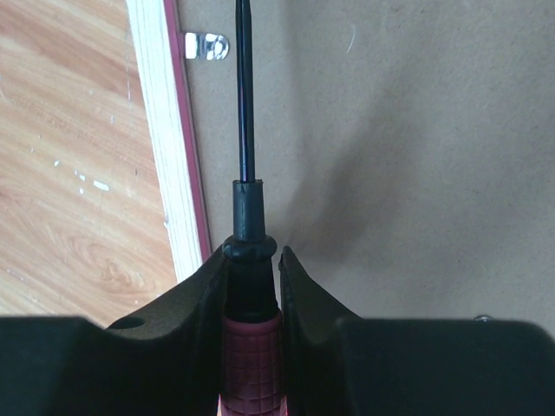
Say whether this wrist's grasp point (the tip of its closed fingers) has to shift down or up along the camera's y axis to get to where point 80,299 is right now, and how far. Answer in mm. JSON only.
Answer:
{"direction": "down", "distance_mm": 36}

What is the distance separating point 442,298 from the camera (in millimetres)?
152

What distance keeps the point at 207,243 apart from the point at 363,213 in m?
0.073

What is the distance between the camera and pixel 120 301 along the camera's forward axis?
0.688 ft

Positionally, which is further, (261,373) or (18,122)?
(18,122)

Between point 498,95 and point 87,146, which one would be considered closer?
point 498,95

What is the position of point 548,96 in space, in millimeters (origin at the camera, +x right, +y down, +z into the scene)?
(83, -34, 115)

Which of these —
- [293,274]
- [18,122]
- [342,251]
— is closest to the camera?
[293,274]

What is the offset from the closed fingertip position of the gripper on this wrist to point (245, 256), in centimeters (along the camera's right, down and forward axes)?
(-0.2, -0.3, -3.2)

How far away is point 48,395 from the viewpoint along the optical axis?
34 mm

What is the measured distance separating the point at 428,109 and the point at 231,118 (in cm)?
7.2

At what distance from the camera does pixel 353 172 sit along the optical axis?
14.1cm

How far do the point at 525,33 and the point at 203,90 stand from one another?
108 mm

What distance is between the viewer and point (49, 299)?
8.91 inches

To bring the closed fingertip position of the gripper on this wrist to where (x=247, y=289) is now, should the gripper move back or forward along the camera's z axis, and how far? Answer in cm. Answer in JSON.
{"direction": "back", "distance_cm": 3.3}

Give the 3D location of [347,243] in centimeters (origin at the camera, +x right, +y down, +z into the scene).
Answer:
(2.9, 1.4, 15.4)

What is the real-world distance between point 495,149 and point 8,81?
210 mm

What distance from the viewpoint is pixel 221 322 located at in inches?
4.56

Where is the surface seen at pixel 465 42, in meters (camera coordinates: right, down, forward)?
(0.058, -0.051, 0.115)

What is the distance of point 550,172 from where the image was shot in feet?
0.404

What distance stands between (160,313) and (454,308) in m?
0.122

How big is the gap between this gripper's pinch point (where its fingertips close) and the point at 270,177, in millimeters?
32

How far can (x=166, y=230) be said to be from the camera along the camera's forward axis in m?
0.182

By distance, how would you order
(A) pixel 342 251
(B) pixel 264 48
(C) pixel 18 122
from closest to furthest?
(B) pixel 264 48 < (A) pixel 342 251 < (C) pixel 18 122

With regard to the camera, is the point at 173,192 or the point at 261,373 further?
the point at 173,192

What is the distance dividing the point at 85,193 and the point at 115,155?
0.101 feet

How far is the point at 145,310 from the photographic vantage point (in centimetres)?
8.5
